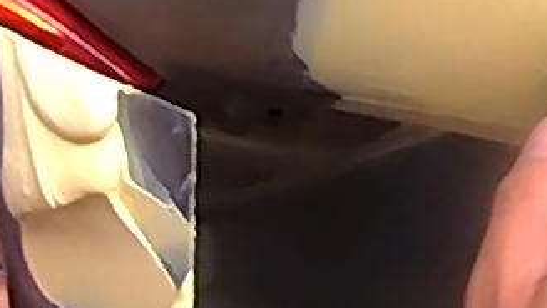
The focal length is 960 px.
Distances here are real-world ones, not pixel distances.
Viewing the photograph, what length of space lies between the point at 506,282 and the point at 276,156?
7.00 inches

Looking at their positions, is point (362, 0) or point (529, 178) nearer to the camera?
point (529, 178)

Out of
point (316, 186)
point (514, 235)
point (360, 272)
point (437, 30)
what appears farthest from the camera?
point (360, 272)

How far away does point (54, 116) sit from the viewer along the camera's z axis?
0.859 ft

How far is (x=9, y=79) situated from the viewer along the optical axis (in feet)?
0.91

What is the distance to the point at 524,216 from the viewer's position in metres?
0.25

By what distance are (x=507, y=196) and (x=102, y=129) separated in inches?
4.37

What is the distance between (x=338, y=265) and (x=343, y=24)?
1.062ft

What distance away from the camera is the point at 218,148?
40.3cm

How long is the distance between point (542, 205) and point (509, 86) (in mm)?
64

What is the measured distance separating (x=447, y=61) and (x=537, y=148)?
0.05 m

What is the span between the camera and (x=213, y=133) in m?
0.40

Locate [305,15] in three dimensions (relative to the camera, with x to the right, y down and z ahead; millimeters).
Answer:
(10, -44, 309)

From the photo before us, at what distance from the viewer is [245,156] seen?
41.2 centimetres

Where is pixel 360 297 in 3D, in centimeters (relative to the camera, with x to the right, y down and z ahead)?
(5.7, 9.4, 62.4)

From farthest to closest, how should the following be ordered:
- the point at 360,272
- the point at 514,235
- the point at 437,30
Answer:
the point at 360,272, the point at 437,30, the point at 514,235

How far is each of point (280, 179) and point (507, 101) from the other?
143 mm

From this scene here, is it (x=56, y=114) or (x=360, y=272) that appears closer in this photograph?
(x=56, y=114)

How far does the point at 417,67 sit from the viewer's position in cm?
31.1

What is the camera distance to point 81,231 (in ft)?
0.96

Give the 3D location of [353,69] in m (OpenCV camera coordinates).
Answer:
(0.027, -0.028, 0.320)

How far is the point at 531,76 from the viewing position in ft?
0.99

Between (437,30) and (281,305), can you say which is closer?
(437,30)
